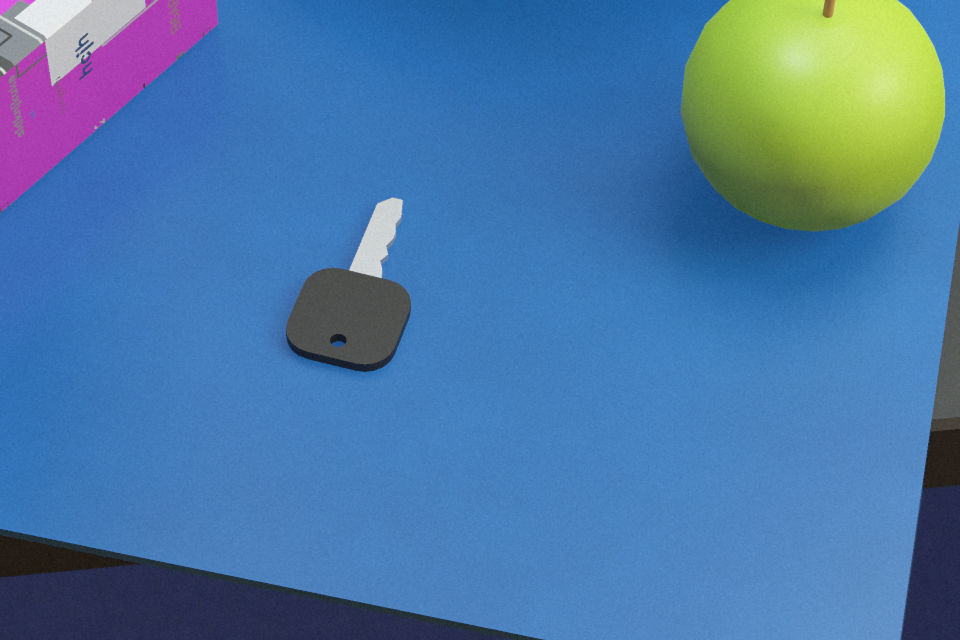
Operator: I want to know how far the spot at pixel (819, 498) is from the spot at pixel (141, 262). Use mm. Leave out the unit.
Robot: 172
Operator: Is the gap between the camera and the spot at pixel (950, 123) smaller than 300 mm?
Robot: No.
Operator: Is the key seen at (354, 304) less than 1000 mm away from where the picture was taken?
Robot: Yes.
